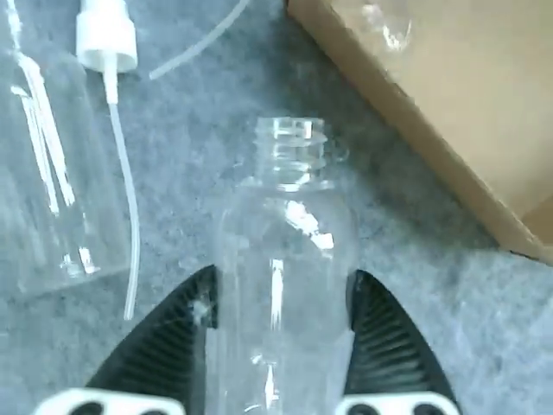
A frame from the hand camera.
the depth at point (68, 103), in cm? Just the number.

16.9

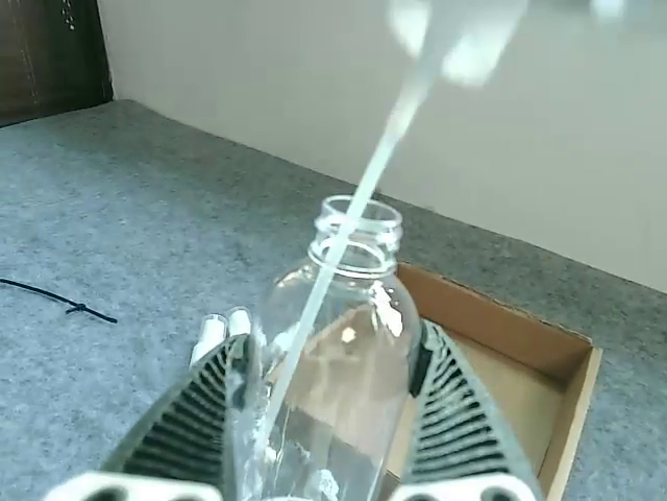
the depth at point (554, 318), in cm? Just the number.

38.0

